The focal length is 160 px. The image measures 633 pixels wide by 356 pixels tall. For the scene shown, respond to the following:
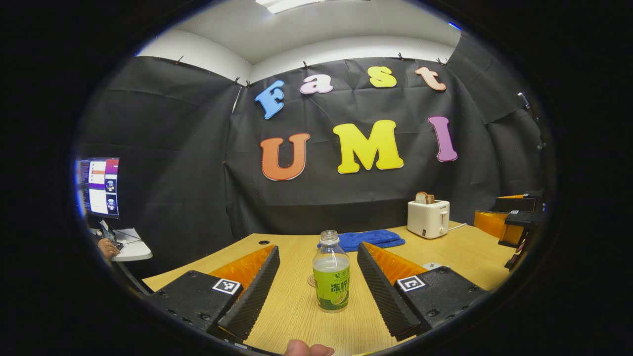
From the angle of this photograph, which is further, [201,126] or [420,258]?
[201,126]

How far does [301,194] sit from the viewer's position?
0.76 metres

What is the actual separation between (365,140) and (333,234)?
2.101ft

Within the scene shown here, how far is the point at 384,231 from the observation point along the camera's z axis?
1.903 feet

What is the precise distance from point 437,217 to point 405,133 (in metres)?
0.50

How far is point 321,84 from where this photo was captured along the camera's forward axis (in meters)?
0.86

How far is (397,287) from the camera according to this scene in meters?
0.06

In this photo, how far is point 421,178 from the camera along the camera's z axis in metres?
0.65

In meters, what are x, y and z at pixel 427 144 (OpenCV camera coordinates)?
(0.571, -0.218, 0.647)

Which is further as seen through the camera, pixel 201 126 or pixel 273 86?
pixel 273 86

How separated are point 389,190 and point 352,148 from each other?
0.966 ft

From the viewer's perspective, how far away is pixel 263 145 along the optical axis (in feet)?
2.79

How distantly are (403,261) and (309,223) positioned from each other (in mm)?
684

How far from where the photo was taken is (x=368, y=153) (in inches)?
28.39

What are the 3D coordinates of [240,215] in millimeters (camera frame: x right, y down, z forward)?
(-451, 227, 836)

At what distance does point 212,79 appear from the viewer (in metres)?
0.80

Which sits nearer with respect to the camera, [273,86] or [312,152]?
[312,152]
